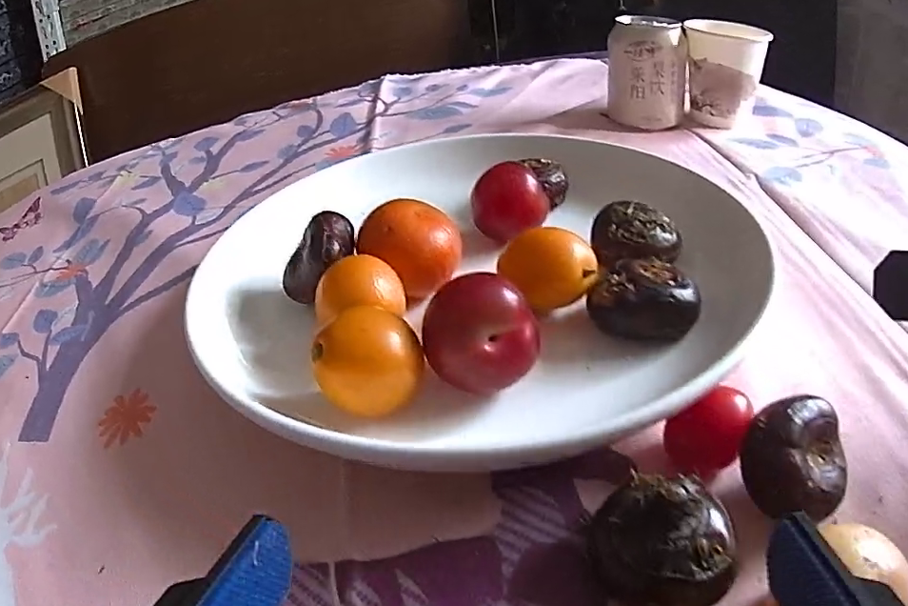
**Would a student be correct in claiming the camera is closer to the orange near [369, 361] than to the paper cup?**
yes

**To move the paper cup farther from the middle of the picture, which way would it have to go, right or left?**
right

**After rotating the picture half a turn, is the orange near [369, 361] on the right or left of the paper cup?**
right

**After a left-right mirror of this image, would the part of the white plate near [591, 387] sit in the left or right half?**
left

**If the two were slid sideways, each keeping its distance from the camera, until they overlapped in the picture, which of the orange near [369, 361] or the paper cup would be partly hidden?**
the paper cup

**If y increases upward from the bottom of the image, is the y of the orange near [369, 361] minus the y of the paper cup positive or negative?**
negative

